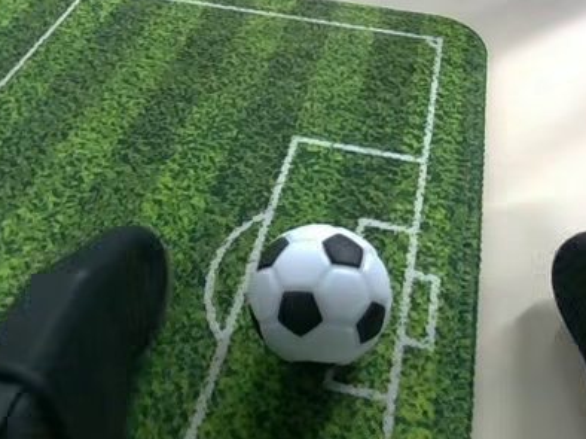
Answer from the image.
Q: Quick one: the spot at [12, 313] nearer the lens than the spot at [585, 270]? Write 1 for yes and 0 for no.
A: 1
Q: Where in the image do you see the ball, and how far from the camera (in cm)? It may not be in the frame, in which case answer not visible.
A: [320, 292], 8.2 centimetres
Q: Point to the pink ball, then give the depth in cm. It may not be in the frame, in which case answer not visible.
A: not visible
Q: How far is the spot at [424, 21] from me, looking through this camera?
A: The depth of the spot at [424, 21] is 17.4 centimetres.
